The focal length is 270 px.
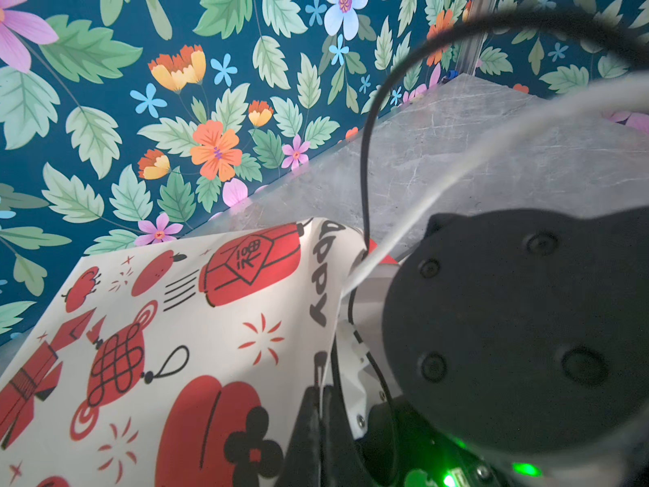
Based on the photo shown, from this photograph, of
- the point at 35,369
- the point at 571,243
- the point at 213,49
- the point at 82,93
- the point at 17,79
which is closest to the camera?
the point at 571,243

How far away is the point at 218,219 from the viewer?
42.7 centimetres

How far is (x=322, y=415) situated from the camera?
7.8 centimetres

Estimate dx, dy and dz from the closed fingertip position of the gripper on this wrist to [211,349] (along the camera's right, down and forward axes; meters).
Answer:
(-0.055, -0.003, 0.040)

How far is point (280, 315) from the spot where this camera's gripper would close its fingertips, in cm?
4.8

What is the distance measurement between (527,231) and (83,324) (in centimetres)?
25.8

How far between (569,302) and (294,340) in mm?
96

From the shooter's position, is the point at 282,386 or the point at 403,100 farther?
the point at 403,100

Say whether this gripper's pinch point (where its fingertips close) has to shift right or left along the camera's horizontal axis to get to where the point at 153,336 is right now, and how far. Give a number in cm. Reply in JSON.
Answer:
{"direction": "left", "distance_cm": 9.4}

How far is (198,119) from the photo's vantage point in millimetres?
348

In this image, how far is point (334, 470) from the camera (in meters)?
0.061

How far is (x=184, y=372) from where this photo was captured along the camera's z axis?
0.131m

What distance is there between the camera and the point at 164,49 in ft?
0.956

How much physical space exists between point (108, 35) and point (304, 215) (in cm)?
26.8

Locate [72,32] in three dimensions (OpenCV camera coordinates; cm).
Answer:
(-22.7, -17.8, 24.5)

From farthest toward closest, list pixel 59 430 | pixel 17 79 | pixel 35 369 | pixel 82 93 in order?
pixel 82 93, pixel 17 79, pixel 35 369, pixel 59 430

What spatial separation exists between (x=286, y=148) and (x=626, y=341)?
0.454 m

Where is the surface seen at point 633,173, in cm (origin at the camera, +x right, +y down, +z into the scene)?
(43.5, -9.1, 38.4)

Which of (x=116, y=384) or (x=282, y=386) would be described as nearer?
(x=282, y=386)

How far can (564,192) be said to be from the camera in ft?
1.236

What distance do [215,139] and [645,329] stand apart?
1.357 ft

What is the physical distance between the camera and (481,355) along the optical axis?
0.062m

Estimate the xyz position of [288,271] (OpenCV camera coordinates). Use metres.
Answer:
(-0.020, 0.014, 0.145)

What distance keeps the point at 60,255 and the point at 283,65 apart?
0.363 m

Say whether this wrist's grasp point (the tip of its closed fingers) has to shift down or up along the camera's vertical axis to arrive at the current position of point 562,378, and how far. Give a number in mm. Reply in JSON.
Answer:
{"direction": "up", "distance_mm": 28}

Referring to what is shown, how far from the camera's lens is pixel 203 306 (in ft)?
0.493

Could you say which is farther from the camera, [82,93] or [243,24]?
[243,24]
